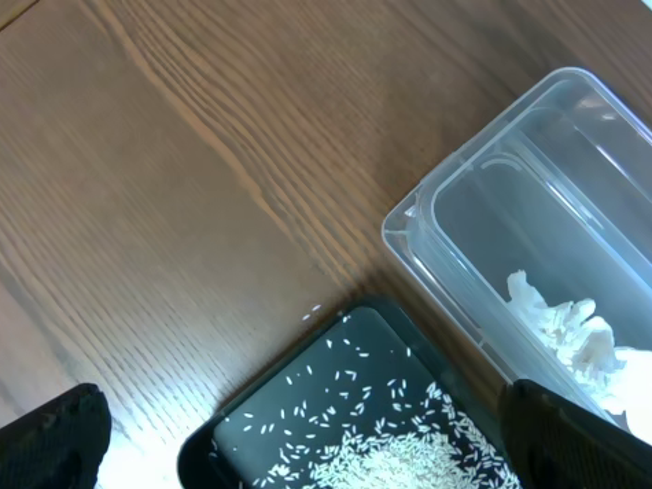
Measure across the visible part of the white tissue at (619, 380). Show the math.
True size ≈ 4.9 cm
Opposite edges: (600, 404), (645, 350)
Size in the image = √((645 − 600)² + (404 − 350)²) = 70 px
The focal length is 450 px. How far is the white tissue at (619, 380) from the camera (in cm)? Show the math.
Distance from the camera = focal length × true size ÷ size in the image = 450 × 4.9 ÷ 70 = 31.5 cm
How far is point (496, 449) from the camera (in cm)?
33.0
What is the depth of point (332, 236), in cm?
35.5
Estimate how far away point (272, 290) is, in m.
0.350
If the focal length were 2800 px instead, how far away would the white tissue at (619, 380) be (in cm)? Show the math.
Distance from the camera = focal length × true size ÷ size in the image = 2800 × 4.9 ÷ 70 = 196.0 cm
